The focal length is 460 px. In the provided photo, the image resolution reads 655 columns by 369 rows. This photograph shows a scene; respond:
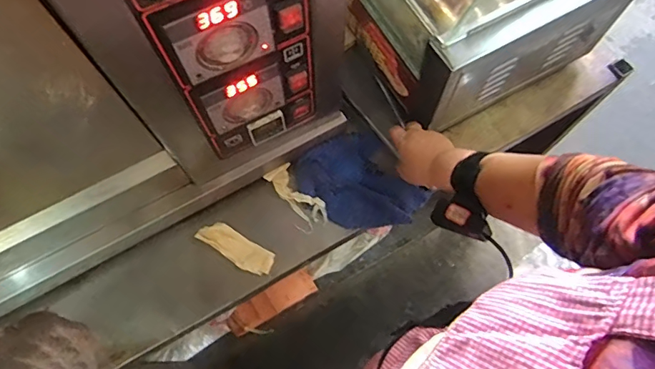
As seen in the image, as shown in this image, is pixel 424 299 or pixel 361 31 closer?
pixel 361 31

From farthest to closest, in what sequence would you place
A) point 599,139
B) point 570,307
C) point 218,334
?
point 599,139, point 218,334, point 570,307

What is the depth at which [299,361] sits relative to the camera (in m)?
1.358

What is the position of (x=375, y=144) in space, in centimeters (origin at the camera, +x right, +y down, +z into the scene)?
(7.9, -6.6, 76.0)

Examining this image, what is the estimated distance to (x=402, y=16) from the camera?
2.066ft

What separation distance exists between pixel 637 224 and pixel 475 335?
0.423 ft

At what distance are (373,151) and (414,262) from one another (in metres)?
0.720

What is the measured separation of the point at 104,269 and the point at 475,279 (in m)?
1.043

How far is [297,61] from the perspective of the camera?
521 mm

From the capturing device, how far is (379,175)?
2.409 feet

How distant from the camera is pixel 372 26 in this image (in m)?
0.729

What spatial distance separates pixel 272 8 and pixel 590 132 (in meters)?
1.505

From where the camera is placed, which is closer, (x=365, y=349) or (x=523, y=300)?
(x=523, y=300)

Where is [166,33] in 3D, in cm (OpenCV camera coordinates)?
(-13.4, -12.6, 38.5)

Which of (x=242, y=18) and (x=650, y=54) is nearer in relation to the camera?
(x=242, y=18)

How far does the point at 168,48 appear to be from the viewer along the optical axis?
1.315 ft

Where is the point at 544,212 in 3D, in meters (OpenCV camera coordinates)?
(0.211, 0.027, 0.449)

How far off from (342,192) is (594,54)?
528 millimetres

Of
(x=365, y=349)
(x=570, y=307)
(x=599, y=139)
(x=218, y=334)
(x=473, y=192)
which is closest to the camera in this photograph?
(x=570, y=307)

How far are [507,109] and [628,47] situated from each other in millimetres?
1247

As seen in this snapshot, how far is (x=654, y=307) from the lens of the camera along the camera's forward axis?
234 mm

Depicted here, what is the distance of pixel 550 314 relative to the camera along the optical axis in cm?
29.0

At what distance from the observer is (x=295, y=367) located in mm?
1354
